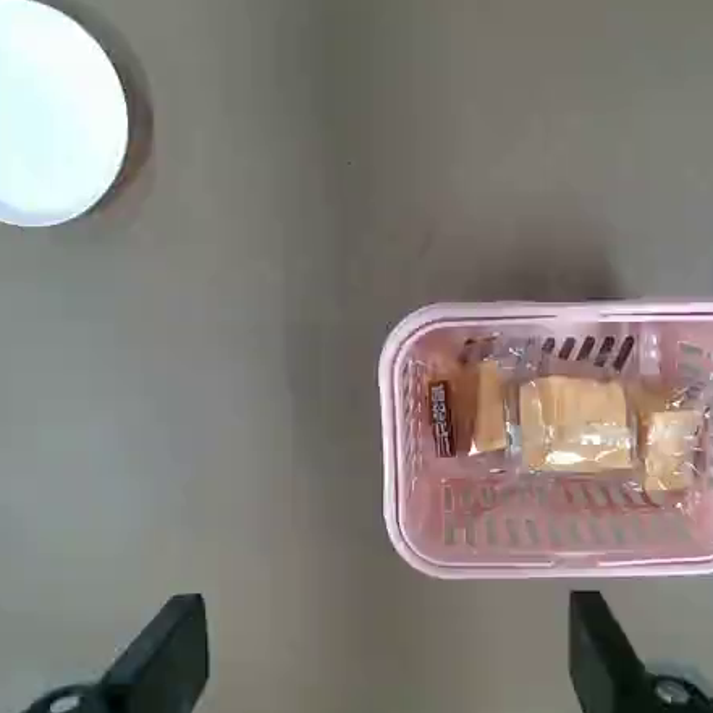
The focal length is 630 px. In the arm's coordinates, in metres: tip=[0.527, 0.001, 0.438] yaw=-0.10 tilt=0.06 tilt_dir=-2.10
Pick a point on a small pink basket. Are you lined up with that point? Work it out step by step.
Small pink basket: pixel (448, 526)
Going straight down, the gripper lands at: (430, 360)
Gap right in the image: about 0.015 m
Gap up in the image: about -0.133 m
Image right, in the arm's axes = (cos(yaw), sin(yaw)) = (cos(-0.10), sin(-0.10)) = (0.995, -0.100)
Image up, in the arm's axes = (-sin(yaw), cos(yaw)) = (0.100, 0.995)
Move = gap right * image right + gap up * image up = 0.015 * (0.995, -0.100) + (-0.133) * (0.100, 0.995) = (0.002, -0.134) m
Goal = tip + move = (0.527, 0.001) + (0.002, -0.134) = (0.529, -0.133) m
Distance to move = sqrt(0.002^2 + (-0.134)^2) = 0.134 m
Lined up (within 0.02 m)? 0.134 >= 0.02, so no
